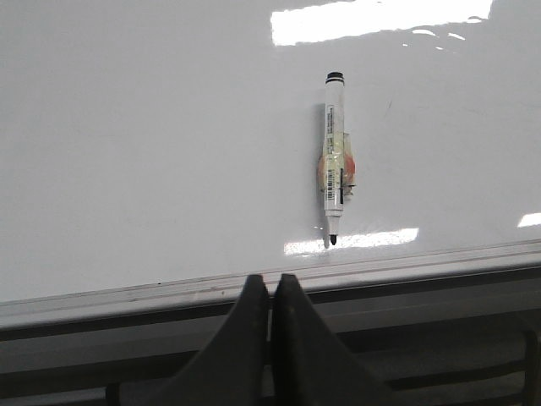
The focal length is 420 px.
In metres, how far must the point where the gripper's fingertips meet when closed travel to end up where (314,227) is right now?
0.224

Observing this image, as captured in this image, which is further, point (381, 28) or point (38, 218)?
point (381, 28)

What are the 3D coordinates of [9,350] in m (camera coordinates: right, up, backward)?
(-0.199, -0.125, -0.320)

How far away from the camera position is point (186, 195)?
33.8 cm

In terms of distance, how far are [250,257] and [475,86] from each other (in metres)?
0.242

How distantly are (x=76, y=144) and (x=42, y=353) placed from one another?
16.6cm

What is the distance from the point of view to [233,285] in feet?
1.062

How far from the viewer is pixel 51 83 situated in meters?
0.350

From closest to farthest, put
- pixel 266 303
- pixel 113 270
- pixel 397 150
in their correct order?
1. pixel 266 303
2. pixel 113 270
3. pixel 397 150

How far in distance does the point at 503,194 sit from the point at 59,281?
14.15 inches

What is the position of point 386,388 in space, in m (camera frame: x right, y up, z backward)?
(0.018, -0.032, -0.066)

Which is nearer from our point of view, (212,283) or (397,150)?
(212,283)

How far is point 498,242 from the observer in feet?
1.113

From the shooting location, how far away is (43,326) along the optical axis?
31.4cm

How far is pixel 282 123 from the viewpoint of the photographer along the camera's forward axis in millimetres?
353

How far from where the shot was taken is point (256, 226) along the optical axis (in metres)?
0.336

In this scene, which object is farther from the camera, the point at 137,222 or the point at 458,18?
the point at 458,18

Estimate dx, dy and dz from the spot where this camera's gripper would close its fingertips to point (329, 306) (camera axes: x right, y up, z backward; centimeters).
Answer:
(4.7, -6.4, -22.1)

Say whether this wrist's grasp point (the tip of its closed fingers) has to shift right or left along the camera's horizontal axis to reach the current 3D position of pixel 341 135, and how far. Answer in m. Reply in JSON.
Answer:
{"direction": "right", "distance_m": 0.056}

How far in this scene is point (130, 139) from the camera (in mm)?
345

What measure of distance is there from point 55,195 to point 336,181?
0.222m

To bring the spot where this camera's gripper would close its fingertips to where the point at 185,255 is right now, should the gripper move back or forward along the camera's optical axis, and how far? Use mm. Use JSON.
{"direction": "forward", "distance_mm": 212}

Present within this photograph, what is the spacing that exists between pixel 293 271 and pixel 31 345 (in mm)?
207

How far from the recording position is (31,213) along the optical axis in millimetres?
330

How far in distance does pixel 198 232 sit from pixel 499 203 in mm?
247

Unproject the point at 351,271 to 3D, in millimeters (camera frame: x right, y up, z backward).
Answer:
(63, -68, -330)

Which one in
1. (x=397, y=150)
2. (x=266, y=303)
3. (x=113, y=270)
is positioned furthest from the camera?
(x=397, y=150)
